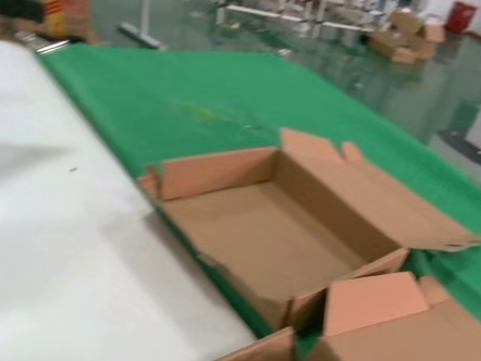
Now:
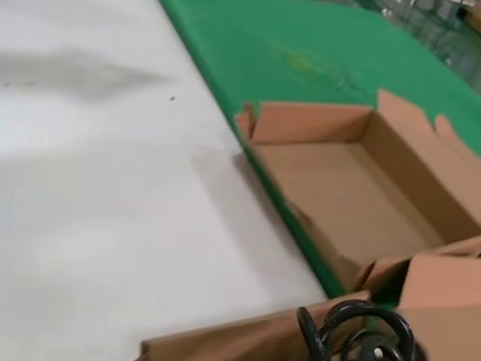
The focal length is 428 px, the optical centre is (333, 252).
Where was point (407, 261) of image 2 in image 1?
[325, 290]
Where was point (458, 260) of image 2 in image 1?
[376, 278]
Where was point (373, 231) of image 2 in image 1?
[295, 265]
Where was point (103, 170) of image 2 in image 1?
[5, 255]
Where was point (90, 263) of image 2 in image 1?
[0, 355]
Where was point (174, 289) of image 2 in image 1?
out of view
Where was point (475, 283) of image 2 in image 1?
[396, 296]
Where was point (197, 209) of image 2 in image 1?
[112, 277]
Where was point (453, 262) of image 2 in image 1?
[371, 282]
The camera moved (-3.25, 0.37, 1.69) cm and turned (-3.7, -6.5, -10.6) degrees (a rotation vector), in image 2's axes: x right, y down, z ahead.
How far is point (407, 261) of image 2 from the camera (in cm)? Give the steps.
Same point in image 1: (325, 290)
Lens distortion: small
Corrected for the turn = (325, 290) rotated by (3.7, 6.5, 10.6) degrees = (369, 265)
Parallax in x = 369 - 407 = -38 px
Pixels from centre = 369 - 333 = 36 px
Depth = (focal length · move right - pixels from centre · move ahead) / parallax = (428 · (-3.25) - 36 · 1.69) / (-38) = (-1391 - 60.84) / (-38) = -1451.84 / (-38) = 38.2 cm
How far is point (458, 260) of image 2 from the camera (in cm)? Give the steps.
Same point in image 1: (376, 278)
Lens distortion: small
Corrected for the turn = (376, 278) rotated by (3.7, 6.5, 10.6) degrees = (422, 263)
Parallax in x = 422 - 458 = -36 px
Pixels from centre = 422 - 333 = 89 px
Depth = (focal length · move right - pixels from centre · move ahead) / parallax = (428 · (-3.25) - 89 · 1.69) / (-36) = (-1391 - 150.41) / (-36) = -1541.41 / (-36) = 42.8 cm
